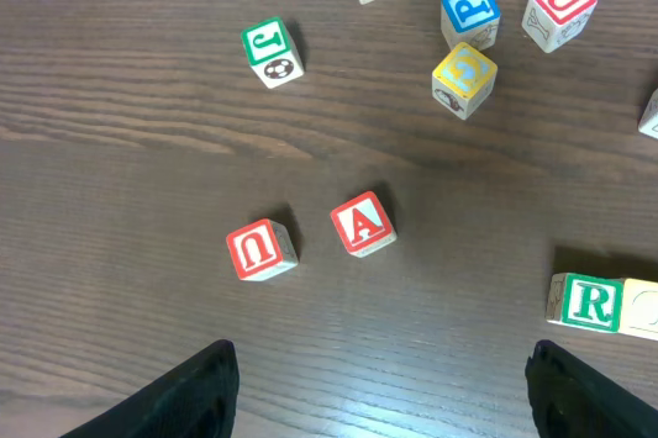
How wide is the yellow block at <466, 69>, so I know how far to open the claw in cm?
2.8
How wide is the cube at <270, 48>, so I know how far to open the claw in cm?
3.3
